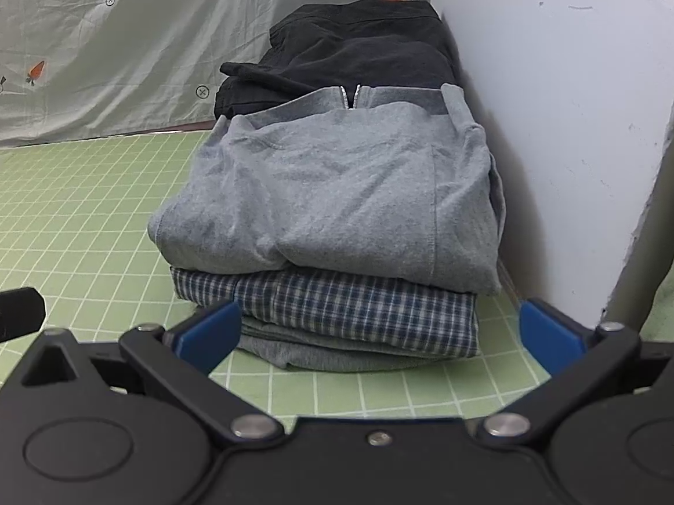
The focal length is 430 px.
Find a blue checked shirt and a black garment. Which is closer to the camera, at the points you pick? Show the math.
Blue checked shirt: pixel (321, 301), depth ≈ 33.3 cm
Black garment: pixel (369, 43), depth ≈ 58.7 cm
Comparison: 33.3 < 58.7
Closer to the camera: blue checked shirt
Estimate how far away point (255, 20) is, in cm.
74.9
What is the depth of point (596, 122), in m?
0.296
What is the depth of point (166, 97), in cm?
80.4
